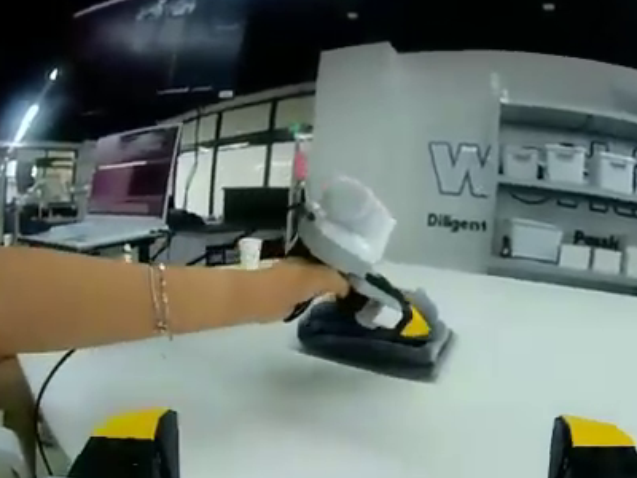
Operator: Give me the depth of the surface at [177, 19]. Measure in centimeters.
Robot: Around 65.5 cm.
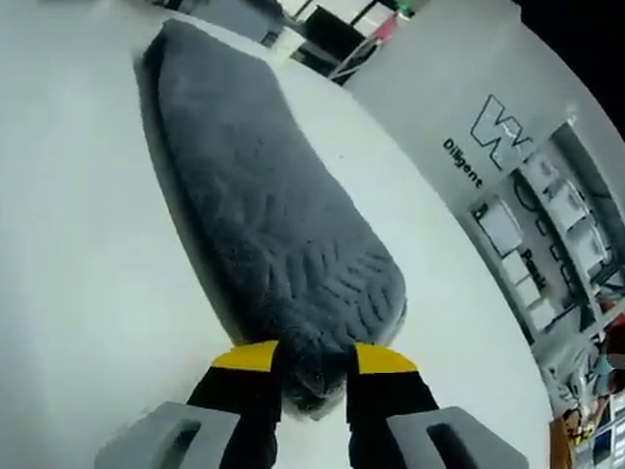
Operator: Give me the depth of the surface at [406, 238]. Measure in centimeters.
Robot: Around 37.9 cm.
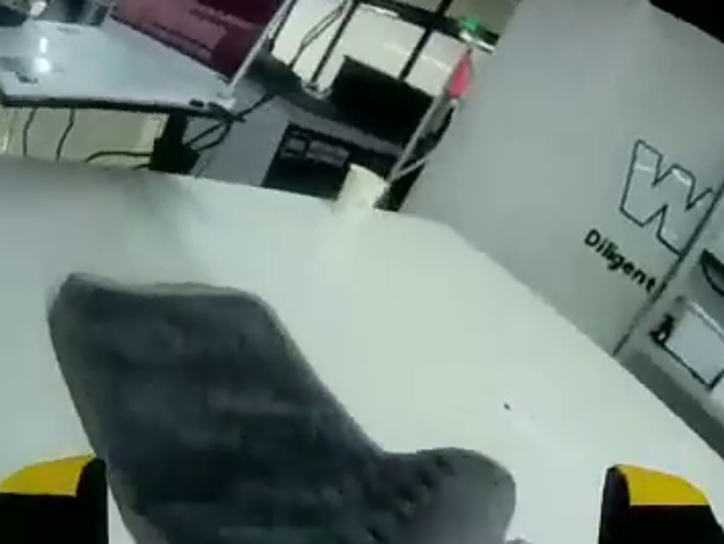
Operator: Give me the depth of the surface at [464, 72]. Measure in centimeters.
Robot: Around 237.8 cm.
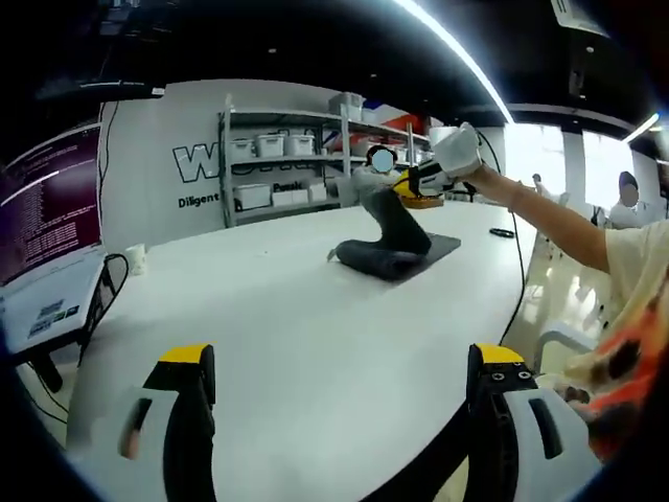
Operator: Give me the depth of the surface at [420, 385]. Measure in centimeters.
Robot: Around 17.6 cm.
